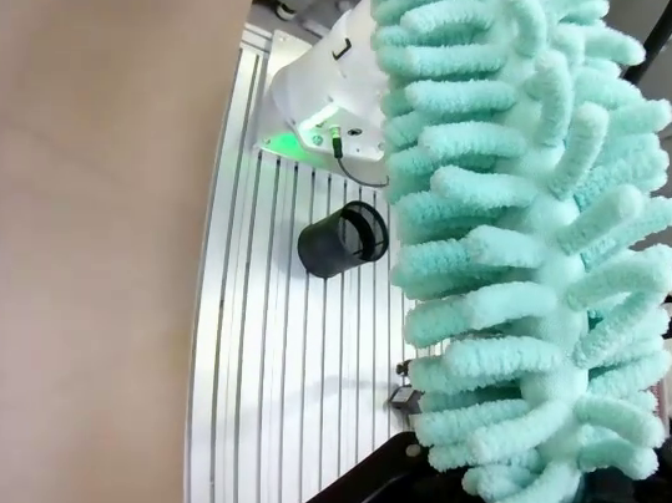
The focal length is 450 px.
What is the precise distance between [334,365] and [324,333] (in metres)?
0.04

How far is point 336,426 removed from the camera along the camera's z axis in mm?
499

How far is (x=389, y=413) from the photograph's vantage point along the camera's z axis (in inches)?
22.11

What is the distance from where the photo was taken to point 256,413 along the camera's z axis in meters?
0.43

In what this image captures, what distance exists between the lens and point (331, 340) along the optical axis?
51.3 centimetres

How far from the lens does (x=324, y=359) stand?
503 millimetres

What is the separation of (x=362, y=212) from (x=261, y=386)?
0.687 ft

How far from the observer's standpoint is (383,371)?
56.5cm

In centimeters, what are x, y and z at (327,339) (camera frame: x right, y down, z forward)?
(-1.0, 10.1, 50.9)

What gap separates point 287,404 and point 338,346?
0.10 meters

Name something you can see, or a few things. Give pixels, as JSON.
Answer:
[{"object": "strands", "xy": [525, 262]}]

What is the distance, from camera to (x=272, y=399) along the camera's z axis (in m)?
0.45

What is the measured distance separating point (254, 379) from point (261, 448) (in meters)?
0.07

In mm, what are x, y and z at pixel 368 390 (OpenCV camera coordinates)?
(40, 174, 542)

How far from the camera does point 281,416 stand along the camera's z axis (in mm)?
451
